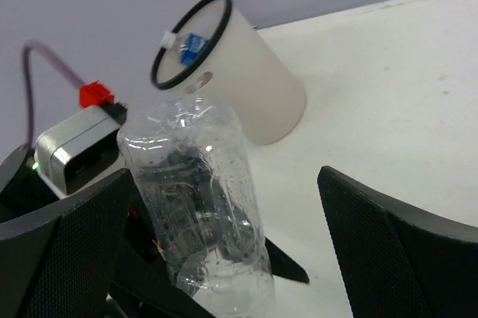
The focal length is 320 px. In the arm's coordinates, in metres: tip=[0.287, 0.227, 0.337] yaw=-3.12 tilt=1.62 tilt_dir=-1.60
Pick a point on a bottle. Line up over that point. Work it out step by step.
Bottle: pixel (183, 148)
Where the gripper would land: (443, 306)
Error right in the picture ≈ -0.020 m
Error up in the picture ≈ 0.016 m
Picture right, in the arm's axes = (cos(yaw), sin(yaw)) = (cos(-3.12), sin(-3.12)) = (-1.000, -0.022)
Picture up, in the arm's axes = (-sin(yaw), cos(yaw)) = (0.022, -1.000)
Move = error right × picture right + error up × picture up = -0.020 × (-1.000, -0.022) + 0.016 × (0.022, -1.000) = (0.020, -0.016) m
New position = tip + move = (0.287, 0.227) + (0.020, -0.016) = (0.307, 0.211) m
Distance to move = √(0.020² + (-0.016)²) = 0.026 m
Lined up already (within 0.02 m)? 0.026 ≥ 0.02, so no
